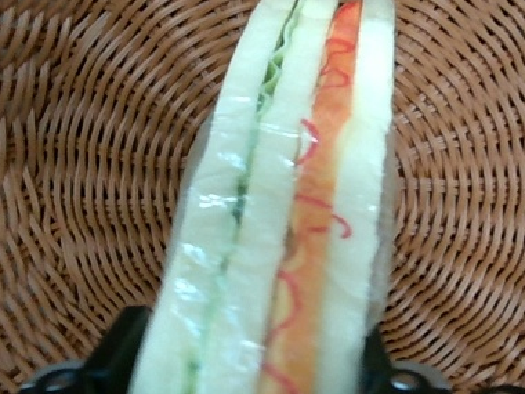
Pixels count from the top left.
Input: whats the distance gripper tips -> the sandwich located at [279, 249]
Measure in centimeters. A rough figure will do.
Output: 4 centimeters
